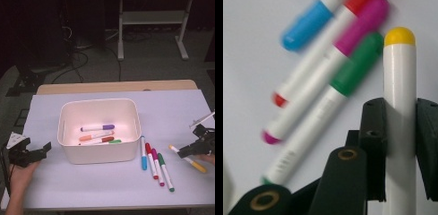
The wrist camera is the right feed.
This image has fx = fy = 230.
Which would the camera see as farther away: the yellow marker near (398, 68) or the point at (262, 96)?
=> The point at (262, 96).
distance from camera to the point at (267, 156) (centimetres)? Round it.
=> 20 centimetres.
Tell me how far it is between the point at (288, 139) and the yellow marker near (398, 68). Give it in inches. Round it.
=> 5 inches.
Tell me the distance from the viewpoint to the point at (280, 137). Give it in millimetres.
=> 188 millimetres.
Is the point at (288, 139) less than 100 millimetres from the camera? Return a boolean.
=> False
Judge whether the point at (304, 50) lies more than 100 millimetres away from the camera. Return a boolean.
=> True
